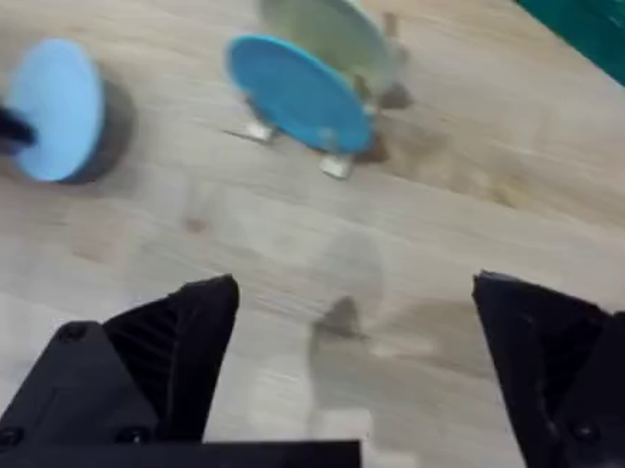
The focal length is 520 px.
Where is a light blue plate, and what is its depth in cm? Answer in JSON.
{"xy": [56, 97], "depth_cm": 42.6}
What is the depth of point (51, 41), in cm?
42.3
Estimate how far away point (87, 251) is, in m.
0.432
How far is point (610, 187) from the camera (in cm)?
41.4
